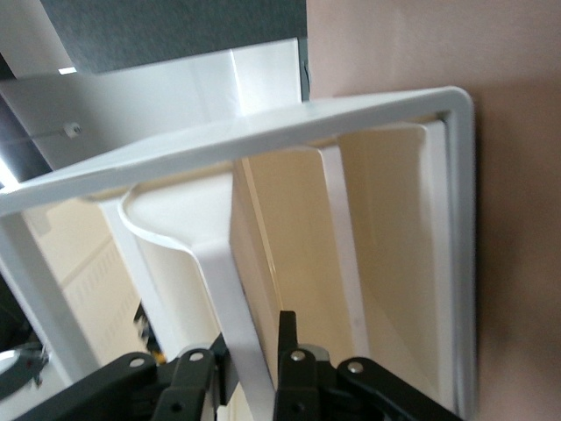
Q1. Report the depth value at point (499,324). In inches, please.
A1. 9.0 inches.

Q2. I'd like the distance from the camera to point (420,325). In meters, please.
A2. 0.307 meters.

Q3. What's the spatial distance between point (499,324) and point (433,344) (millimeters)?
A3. 68 millimeters.

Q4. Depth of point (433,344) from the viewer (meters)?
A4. 0.284 meters.

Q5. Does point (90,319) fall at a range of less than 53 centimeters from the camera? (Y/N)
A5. Y.

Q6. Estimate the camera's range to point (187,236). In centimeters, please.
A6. 12.7 centimeters.

